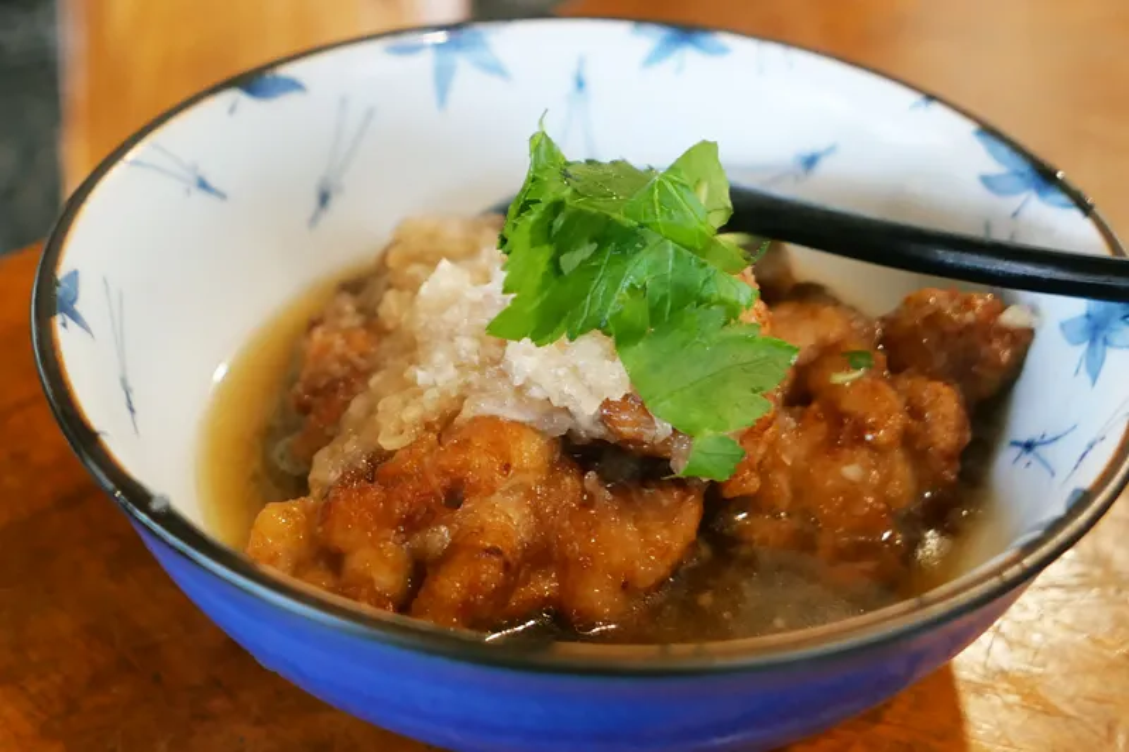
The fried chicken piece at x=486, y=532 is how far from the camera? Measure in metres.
I'd say 0.215 metres.
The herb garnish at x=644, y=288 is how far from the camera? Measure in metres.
I'd say 0.215 metres.
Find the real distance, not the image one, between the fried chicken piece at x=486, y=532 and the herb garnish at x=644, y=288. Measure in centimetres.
I'd say 4.0 centimetres.
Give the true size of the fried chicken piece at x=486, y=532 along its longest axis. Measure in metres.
0.062 metres.
